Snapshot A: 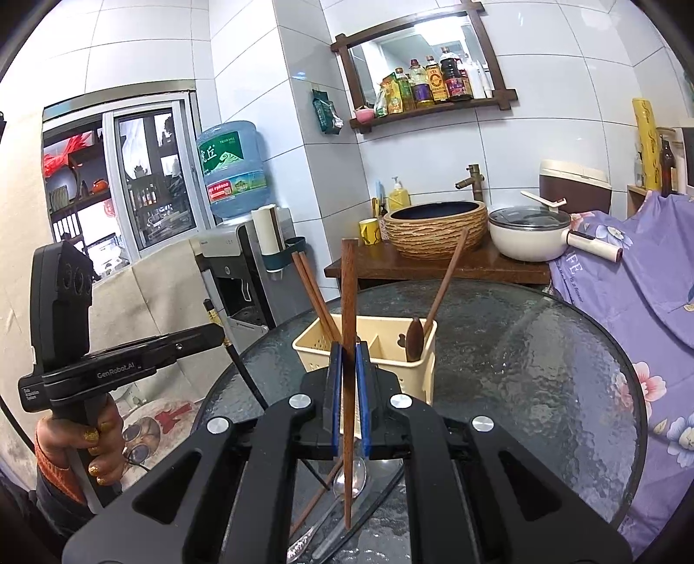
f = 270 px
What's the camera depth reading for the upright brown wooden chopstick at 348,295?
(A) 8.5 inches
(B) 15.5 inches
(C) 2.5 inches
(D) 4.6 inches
D
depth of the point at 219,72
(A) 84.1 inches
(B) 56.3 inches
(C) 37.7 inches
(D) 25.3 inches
C
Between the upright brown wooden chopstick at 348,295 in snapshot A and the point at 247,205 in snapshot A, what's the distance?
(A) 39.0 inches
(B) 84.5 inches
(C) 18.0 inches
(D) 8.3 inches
A
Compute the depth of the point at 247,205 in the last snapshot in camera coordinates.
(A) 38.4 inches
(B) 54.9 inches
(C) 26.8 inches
A
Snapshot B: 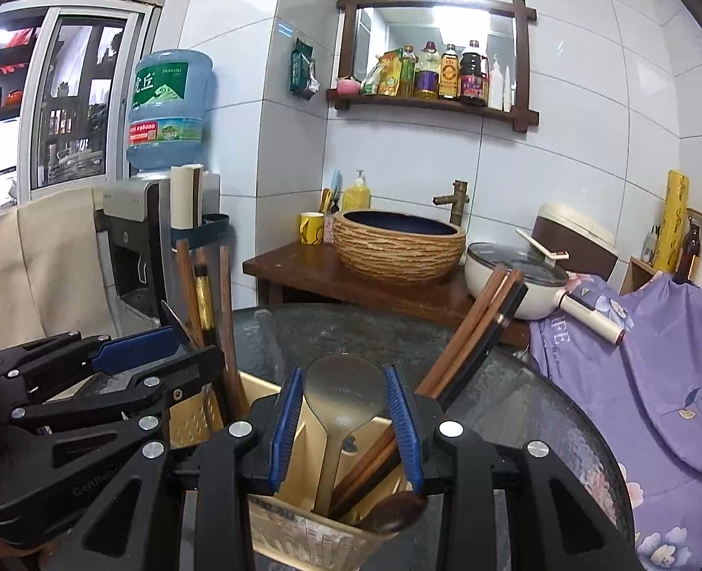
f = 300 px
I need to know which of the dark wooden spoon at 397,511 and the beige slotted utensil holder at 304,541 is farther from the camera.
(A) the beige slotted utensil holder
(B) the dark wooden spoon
A
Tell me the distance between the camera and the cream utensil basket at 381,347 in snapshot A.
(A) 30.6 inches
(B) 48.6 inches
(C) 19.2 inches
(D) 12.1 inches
D
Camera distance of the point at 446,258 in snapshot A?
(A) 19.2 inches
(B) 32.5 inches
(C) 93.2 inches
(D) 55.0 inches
B
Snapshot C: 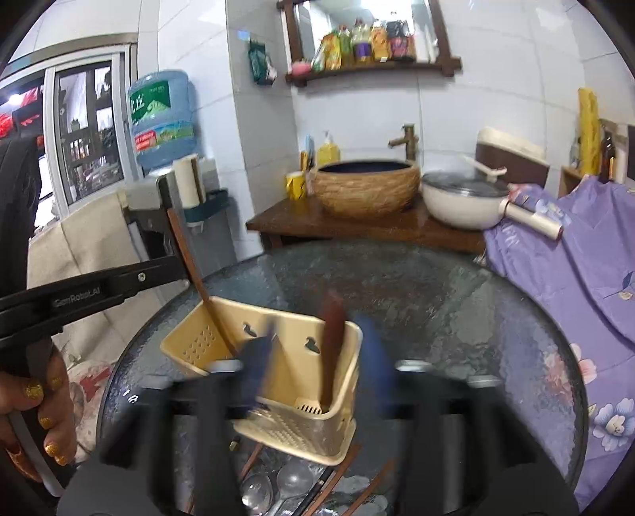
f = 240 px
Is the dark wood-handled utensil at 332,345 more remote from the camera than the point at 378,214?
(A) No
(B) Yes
A
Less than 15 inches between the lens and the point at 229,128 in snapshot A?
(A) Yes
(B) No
B
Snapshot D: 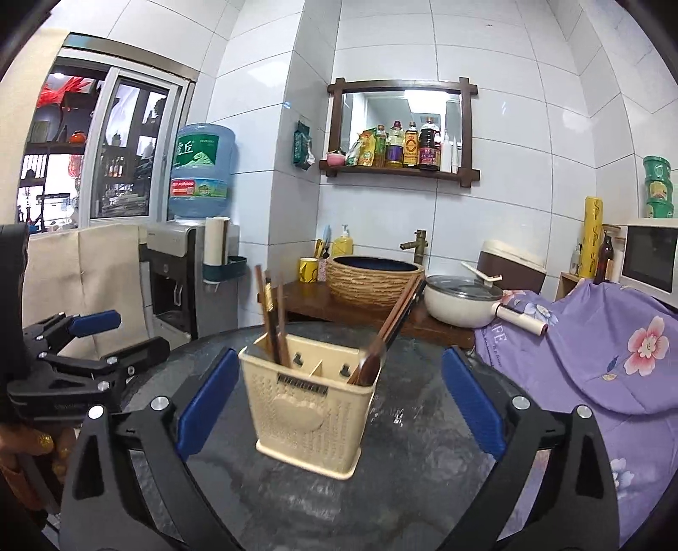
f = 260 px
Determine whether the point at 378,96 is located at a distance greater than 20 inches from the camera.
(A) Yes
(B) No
A
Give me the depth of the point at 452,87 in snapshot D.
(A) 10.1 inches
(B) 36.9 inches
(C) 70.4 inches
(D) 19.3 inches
B
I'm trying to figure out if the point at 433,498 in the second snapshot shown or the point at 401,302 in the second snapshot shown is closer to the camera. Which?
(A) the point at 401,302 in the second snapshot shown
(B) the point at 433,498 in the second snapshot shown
B
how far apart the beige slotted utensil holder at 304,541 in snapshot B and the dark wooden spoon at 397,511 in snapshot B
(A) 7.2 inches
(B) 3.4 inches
B
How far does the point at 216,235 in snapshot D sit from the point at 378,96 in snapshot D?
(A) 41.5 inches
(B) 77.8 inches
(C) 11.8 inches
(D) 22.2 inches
A
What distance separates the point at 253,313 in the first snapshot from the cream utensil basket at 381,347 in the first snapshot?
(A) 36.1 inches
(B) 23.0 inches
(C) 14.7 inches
A
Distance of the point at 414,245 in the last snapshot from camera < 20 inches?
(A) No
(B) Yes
A
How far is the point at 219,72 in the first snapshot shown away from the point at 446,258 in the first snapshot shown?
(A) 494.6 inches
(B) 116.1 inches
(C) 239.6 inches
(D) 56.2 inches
D
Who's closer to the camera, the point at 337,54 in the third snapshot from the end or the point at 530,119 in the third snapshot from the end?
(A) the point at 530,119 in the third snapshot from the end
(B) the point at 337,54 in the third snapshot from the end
A
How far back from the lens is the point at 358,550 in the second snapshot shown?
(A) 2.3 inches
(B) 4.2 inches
B
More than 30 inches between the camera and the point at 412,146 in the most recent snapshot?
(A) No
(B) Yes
B
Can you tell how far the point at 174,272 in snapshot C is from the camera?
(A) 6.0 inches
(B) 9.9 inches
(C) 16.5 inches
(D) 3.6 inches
A
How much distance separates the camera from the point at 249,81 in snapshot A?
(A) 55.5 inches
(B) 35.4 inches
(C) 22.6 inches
B
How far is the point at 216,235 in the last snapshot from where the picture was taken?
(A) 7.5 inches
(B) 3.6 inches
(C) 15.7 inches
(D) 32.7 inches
D
